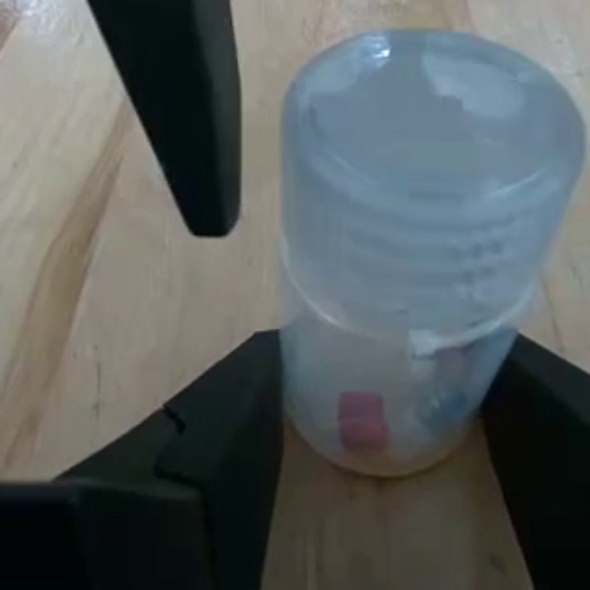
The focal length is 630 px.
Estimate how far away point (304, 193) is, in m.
0.07
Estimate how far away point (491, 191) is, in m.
0.06
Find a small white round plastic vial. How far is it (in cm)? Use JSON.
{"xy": [435, 127], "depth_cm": 6.7}
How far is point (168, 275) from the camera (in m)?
0.13
